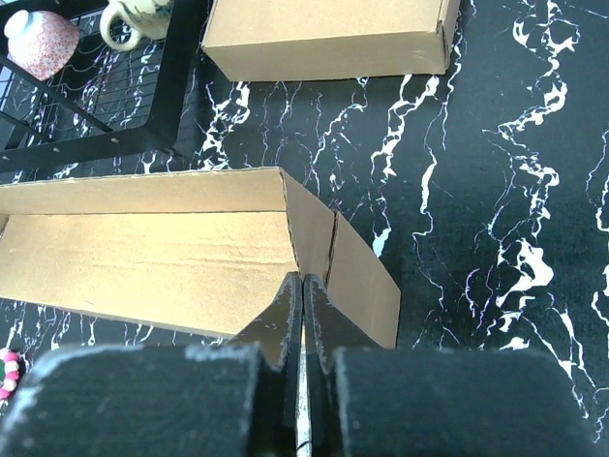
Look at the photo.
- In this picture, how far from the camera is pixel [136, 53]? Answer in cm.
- 57.1 cm
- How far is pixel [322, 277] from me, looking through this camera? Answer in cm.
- 15.6 cm
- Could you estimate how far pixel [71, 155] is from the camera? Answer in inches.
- 19.5 in
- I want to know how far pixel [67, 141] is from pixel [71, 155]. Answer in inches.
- 1.5 in
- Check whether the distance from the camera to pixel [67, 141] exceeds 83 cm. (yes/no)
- no
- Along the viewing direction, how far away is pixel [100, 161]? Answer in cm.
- 54.2 cm
